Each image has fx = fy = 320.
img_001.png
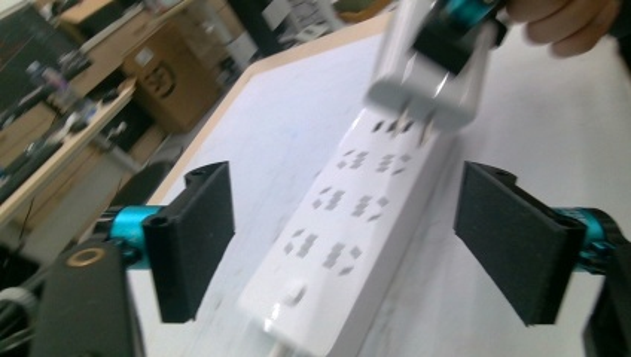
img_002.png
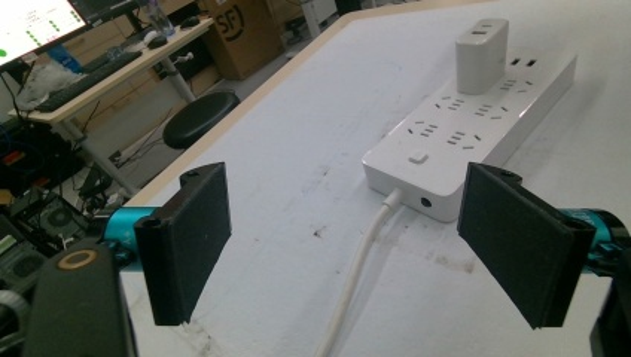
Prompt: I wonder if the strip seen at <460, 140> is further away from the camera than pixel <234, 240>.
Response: No

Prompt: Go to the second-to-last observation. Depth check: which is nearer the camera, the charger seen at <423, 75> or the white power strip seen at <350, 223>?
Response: The charger

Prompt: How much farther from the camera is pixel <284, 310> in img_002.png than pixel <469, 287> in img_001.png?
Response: 4.0 centimetres

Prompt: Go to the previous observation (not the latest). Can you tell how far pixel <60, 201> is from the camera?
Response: 163.7 centimetres

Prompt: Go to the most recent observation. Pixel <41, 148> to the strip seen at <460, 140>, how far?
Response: 263.6 centimetres

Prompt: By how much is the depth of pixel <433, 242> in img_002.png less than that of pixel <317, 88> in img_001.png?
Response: 22.7 centimetres

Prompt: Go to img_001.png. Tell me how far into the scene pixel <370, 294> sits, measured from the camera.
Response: 20.1 centimetres

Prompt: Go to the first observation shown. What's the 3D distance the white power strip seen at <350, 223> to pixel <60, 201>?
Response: 193.8 centimetres

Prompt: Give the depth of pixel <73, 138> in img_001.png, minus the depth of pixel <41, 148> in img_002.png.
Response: -84.1 centimetres

